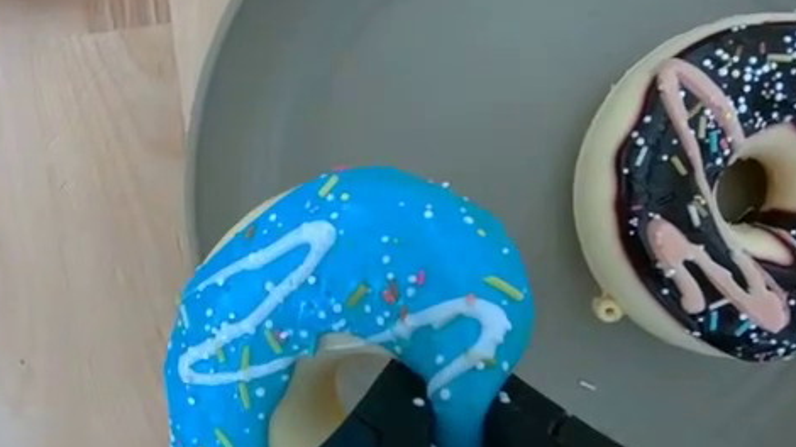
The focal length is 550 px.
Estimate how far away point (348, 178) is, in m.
0.093
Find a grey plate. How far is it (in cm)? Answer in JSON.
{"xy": [436, 70], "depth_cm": 15.2}
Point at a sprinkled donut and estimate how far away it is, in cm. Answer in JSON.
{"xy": [778, 90], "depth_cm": 11.8}
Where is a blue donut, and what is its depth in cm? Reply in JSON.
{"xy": [375, 259], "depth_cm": 8.6}
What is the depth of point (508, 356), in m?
0.083
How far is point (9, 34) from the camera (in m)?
0.166
